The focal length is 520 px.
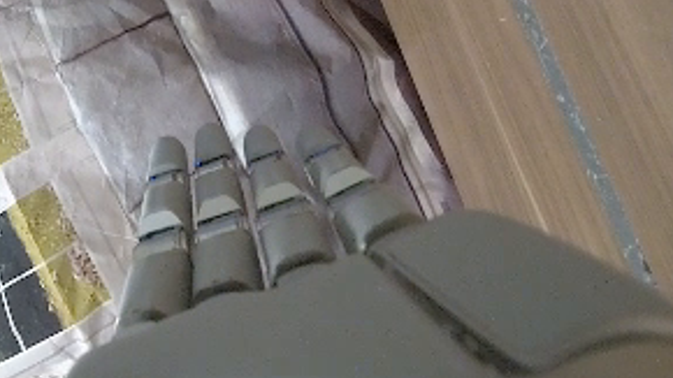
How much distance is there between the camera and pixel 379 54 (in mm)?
642

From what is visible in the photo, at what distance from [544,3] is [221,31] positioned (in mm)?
369

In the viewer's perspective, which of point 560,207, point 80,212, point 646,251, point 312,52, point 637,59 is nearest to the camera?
point 637,59

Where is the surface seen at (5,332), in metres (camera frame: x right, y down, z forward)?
(-0.399, 0.165, 0.553)

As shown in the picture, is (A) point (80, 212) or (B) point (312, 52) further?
(B) point (312, 52)

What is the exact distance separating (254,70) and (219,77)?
0.041m

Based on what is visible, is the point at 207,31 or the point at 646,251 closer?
the point at 646,251

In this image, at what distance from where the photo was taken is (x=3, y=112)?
524mm

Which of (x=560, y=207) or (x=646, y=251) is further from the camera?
(x=560, y=207)

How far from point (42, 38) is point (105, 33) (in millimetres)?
77

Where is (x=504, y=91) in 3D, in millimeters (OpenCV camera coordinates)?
(108, -63, 415)

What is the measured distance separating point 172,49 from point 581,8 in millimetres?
420

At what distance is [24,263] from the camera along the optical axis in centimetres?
54.5

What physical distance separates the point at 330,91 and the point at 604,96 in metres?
0.352

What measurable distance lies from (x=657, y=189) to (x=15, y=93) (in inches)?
22.44

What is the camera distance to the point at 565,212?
1.347 ft

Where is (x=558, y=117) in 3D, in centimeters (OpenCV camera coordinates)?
(12.3, -4.1, 36.7)

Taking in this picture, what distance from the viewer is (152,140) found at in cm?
58.5

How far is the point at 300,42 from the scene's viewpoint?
2.026 ft

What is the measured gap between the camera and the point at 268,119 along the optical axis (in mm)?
608

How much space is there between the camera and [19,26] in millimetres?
545

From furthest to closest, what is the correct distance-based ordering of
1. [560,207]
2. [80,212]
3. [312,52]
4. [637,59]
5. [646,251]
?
[312,52] > [80,212] > [560,207] > [646,251] > [637,59]

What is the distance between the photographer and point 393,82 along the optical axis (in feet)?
2.123
